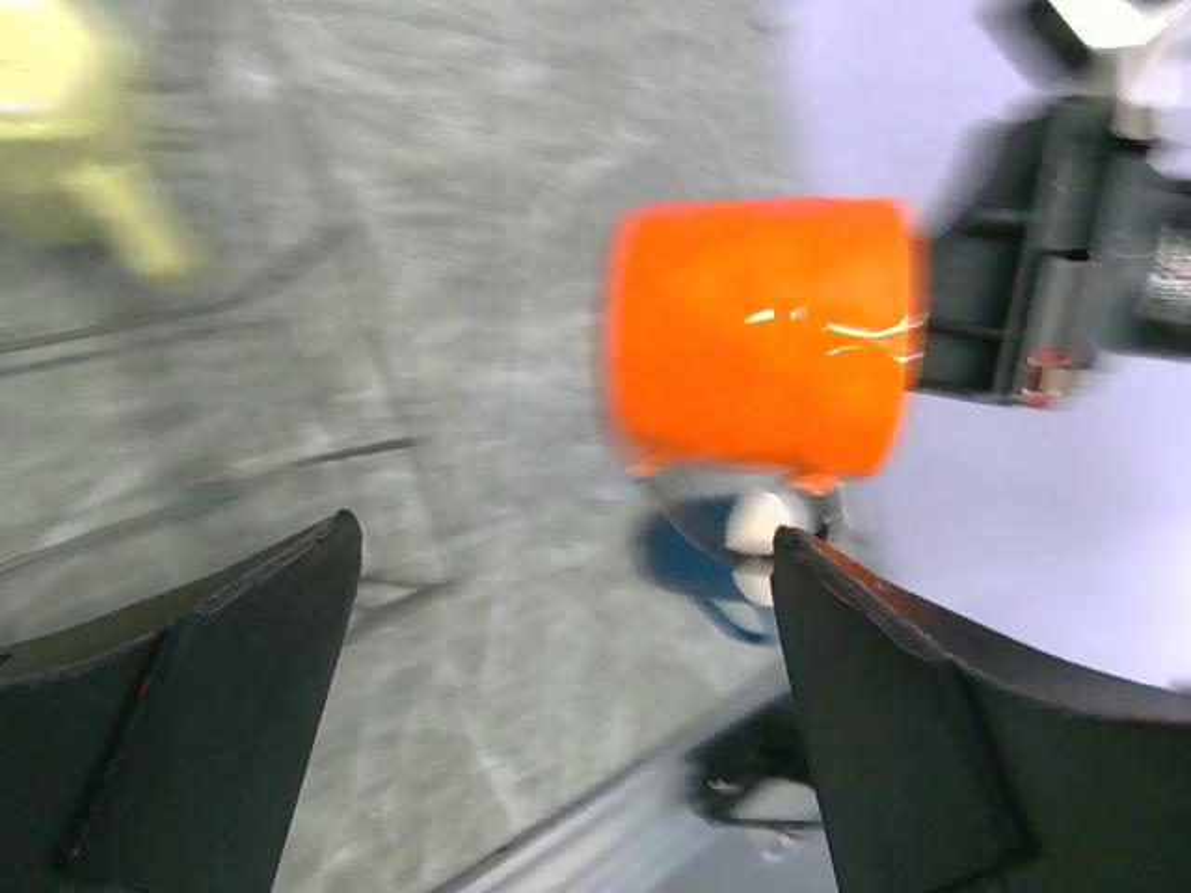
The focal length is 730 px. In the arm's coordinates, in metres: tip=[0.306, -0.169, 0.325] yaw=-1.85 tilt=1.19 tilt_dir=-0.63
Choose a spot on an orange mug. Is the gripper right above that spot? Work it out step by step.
Orange mug: pixel (767, 320)
Going straight down, the gripper lands at: (197, 557)
Gap right in the image ≈ 0.068 m
Gap up in the image ≈ 0.063 m
Image right, in the arm's axes = (cos(yaw), sin(yaw)) = (cos(-1.85), sin(-1.85)) = (-0.276, -0.961)
Image up, in the arm's axes = (-sin(yaw), cos(yaw)) = (0.961, -0.276)
Move = gap right × image right + gap up × image up = 0.068 × (-0.276, -0.961) + 0.063 × (0.961, -0.276) = (0.042, -0.083) m
Target = tip + move = (0.306, -0.169) + (0.042, -0.083) = (0.348, -0.252) m
Length of the move = √(0.042² + (-0.083)²) = 0.093 m
Lined up (within 0.02 m)? 0.093 ≥ 0.02, so no
